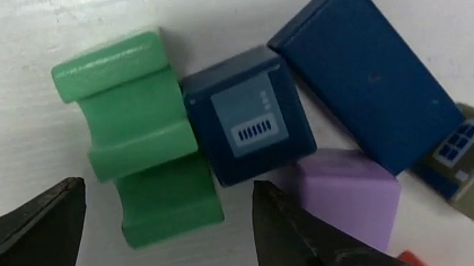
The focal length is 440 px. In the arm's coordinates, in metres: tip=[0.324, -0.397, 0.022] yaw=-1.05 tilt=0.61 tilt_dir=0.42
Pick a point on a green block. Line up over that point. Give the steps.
Green block: at (169, 200)
Going straight down, the gripper lands at: (166, 189)
Error right in the picture ≈ 0.001 m
Error up in the picture ≈ 0.003 m
Picture right, in the arm's axes = (cos(yaw), sin(yaw)) = (cos(-1.05), sin(-1.05)) = (0.498, -0.867)
Picture up, in the arm's axes = (-sin(yaw), cos(yaw)) = (0.867, 0.498)
Move = error right × picture right + error up × picture up = 0.001 × (0.498, -0.867) + 0.003 × (0.867, 0.498) = (0.003, 0.001) m
Goal = tip + move = (0.324, -0.397) + (0.003, 0.001) = (0.327, -0.396) m
Distance to move = √(0.003² + 0.001²) = 0.003 m
Lined up before moving (within 0.02 m)? 0.003 < 0.02, so yes
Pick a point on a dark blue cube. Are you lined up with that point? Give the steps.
Dark blue cube: at (247, 117)
Going straight down, the gripper lands at: (166, 189)
Error right in the picture ≈ 0.022 m
Error up in the picture ≈ 0.030 m
Picture right, in the arm's axes = (cos(yaw), sin(yaw)) = (cos(-1.05), sin(-1.05)) = (0.498, -0.867)
Picture up, in the arm's axes = (-sin(yaw), cos(yaw)) = (0.867, 0.498)
Move = error right × picture right + error up × picture up = 0.022 × (0.498, -0.867) + 0.030 × (0.867, 0.498) = (0.037, -0.004) m
Goal = tip + move = (0.324, -0.397) + (0.037, -0.004) = (0.361, -0.401) m
Distance to move = √(0.037² + (-0.004)²) = 0.037 m
Lined up (within 0.02 m)? 0.037 ≥ 0.02, so no
